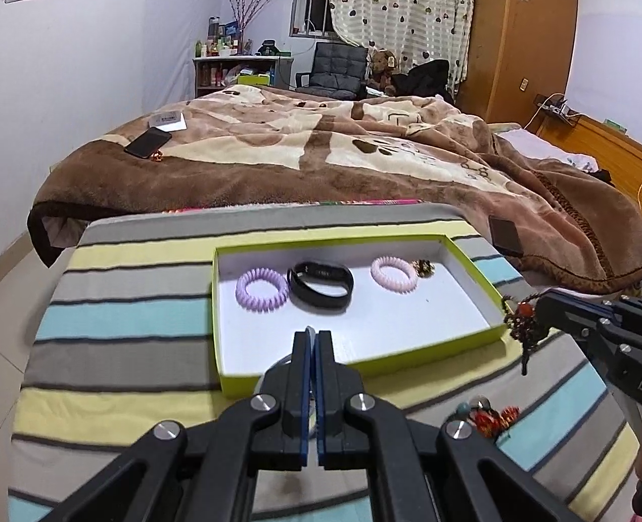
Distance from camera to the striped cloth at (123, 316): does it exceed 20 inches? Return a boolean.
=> False
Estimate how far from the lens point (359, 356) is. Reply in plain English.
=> From the lens, point (359, 356) is about 10.0 inches away.
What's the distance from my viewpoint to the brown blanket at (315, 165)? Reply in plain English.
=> Measured from the camera, the brown blanket at (315, 165) is 29.4 inches away.
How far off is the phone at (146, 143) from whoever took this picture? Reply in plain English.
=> The depth of the phone at (146, 143) is 28.1 inches.
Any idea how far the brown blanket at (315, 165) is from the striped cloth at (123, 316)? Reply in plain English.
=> Between the brown blanket at (315, 165) and the striped cloth at (123, 316), the distance is 23.7 inches.
